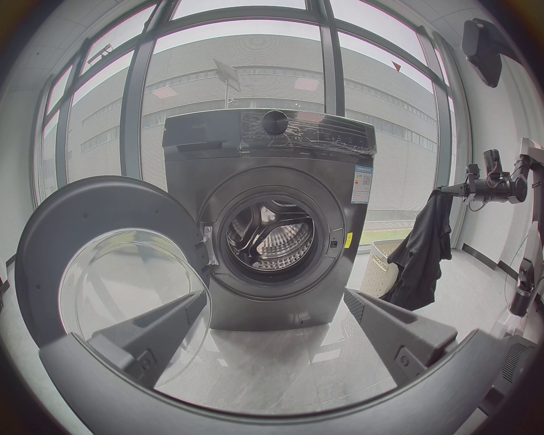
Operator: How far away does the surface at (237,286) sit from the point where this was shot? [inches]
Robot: Depth: 18.5 in.
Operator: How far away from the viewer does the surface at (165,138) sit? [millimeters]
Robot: Roughly 297 mm.
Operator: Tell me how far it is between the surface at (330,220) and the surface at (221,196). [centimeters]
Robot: Close to 31.6 cm.
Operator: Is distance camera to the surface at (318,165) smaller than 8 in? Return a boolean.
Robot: False
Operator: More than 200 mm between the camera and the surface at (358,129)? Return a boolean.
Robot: True
